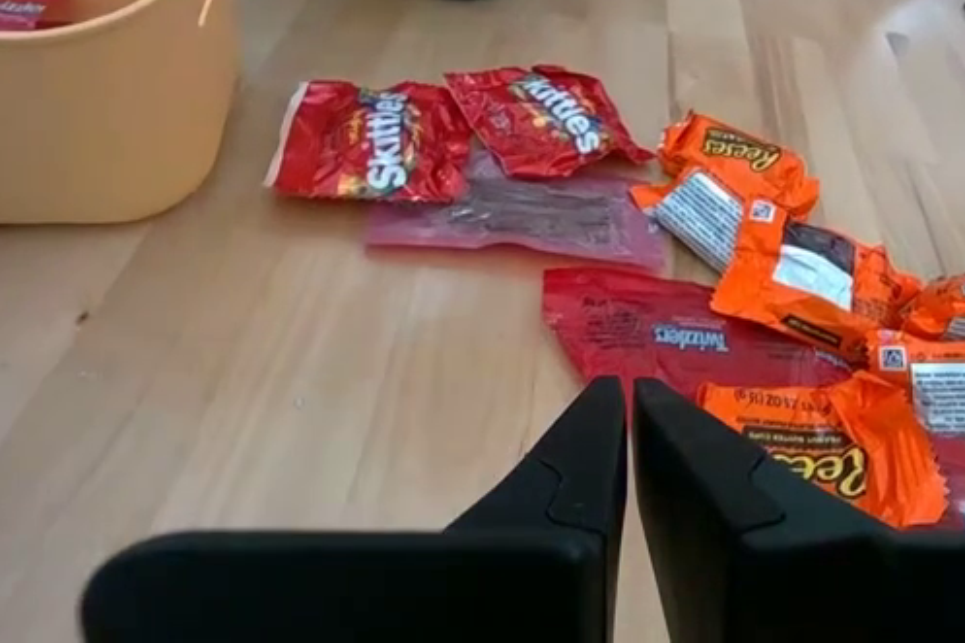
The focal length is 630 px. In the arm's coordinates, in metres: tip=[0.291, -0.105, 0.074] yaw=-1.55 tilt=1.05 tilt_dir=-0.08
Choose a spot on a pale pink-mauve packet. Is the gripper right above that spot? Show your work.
Pale pink-mauve packet: pixel (517, 220)
Where the gripper would land: (561, 559)
Offset right in the image ≈ -0.021 m
Offset up in the image ≈ 0.121 m
Image right, in the arm's axes = (cos(yaw), sin(yaw)) = (cos(-1.55), sin(-1.55)) = (0.021, -1.000)
Image up, in the arm's axes = (-sin(yaw), cos(yaw)) = (1.000, 0.021)
Move = offset right · image right + offset up · image up = -0.021 · (0.021, -1.000) + 0.121 · (1.000, 0.021) = (0.121, 0.024) m
Goal = tip + move = (0.291, -0.105) + (0.121, 0.024) = (0.412, -0.081) m
Length of the move = √(0.121² + 0.024²) = 0.123 m
Lined up (within 0.02 m)? 0.123 ≥ 0.02, so no
